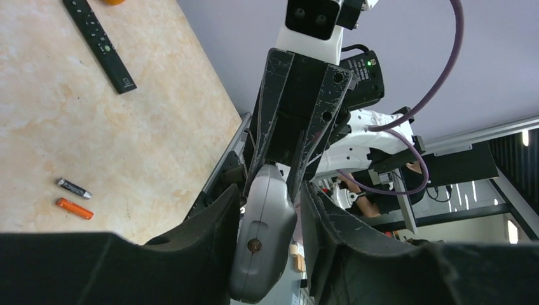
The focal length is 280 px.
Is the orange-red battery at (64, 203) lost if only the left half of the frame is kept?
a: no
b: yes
a: no
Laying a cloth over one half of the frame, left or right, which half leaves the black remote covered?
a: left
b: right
a: left
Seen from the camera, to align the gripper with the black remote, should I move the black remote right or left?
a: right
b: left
a: right
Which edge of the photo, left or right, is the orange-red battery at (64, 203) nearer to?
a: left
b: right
a: left
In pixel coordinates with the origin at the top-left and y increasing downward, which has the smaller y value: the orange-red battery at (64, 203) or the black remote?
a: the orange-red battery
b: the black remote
b: the black remote
